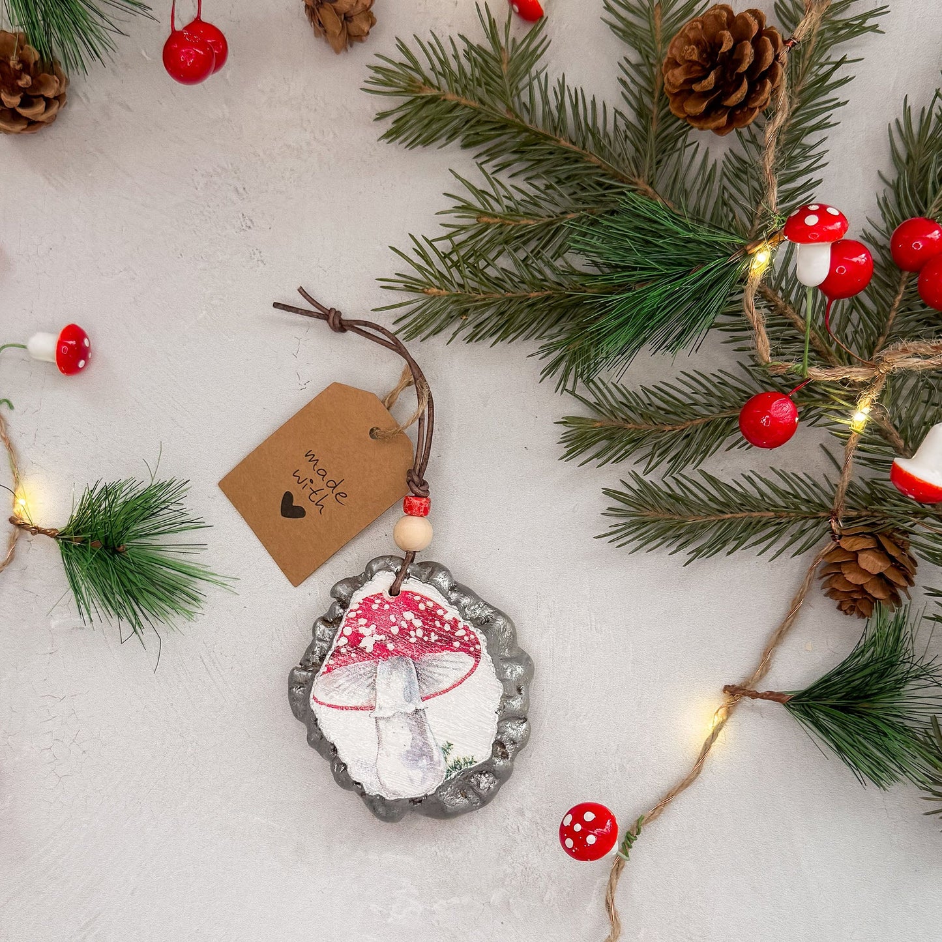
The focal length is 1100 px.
The pine cone at (x=868, y=571) is how far from the camera?
A: 27.5 cm
B: 19.5 cm
C: 38.8 cm
D: 54.7 cm
A: 27.5 cm
Range to the green foliage sprig at (x=135, y=555)?
A: 30.0 cm
B: 19.0 cm
A: 30.0 cm
distance camera the kraft paper gift tag
A: 101.8 cm
B: 30.5 cm
C: 55.7 cm
B: 30.5 cm
Distance of the brown leather cord at (x=416, y=381) from the lens?
A: 29.4 cm
B: 75.0 cm
C: 119.8 cm
D: 46.9 cm
A: 29.4 cm
Say the depth of point (x=701, y=708).
A: 29.8 cm
B: 19.7 cm
A: 29.8 cm
